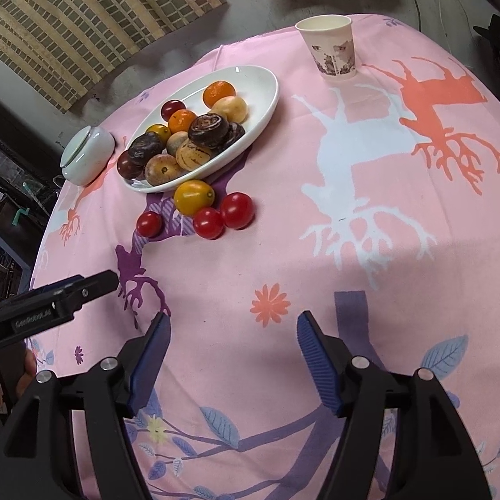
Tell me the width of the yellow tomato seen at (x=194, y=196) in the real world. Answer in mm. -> ~40 mm
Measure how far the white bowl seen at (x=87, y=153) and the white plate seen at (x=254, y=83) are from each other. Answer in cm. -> ~34.0 cm
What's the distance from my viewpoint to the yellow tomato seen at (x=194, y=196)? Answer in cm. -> ~22.1 cm
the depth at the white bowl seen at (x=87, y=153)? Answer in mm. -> ~381 mm
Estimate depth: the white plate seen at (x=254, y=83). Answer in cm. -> ~28.3 cm
